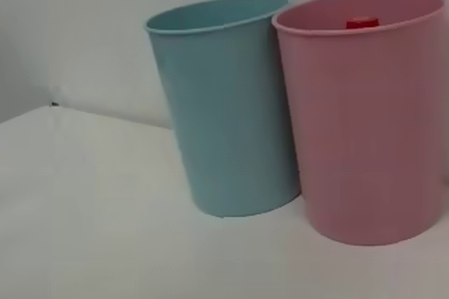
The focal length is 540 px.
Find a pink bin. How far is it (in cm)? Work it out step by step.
Pixel: (367, 126)
Opposite edges: (291, 117), (442, 117)
Size in pixels = 442 − 291 = 151 px
Physical size ≈ 14.6 cm
Depth = focal length × physical size / size in pixels = 540 × 14.6 / 151 = 52.2 cm
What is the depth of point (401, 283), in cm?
48.8
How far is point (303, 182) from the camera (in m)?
0.57
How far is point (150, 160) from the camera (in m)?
0.79
